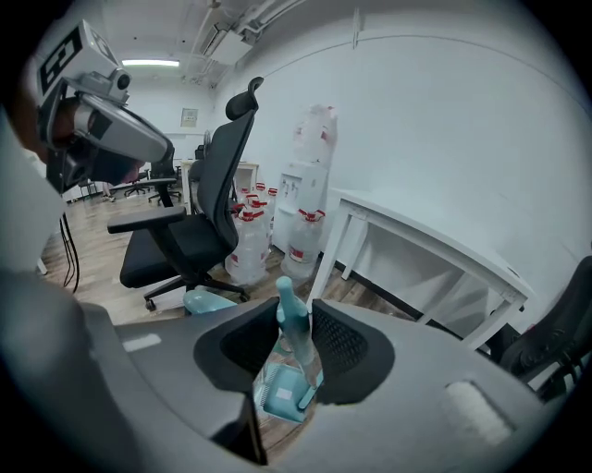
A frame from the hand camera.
* **farther-by pixel <190, 139> vs pixel <303, 256>:** 1989 millimeters
* **which farther the teal broom near <291, 324> or pixel <388, 196>:** Pixel <388, 196>
* **pixel <374, 286> range from camera:** 1018 millimeters
* **pixel <377, 272> z-depth:** 981 millimeters
* **camera-to-pixel <404, 196> distance:** 754 millimeters
* **depth of pixel <235, 153>:** 436 millimeters
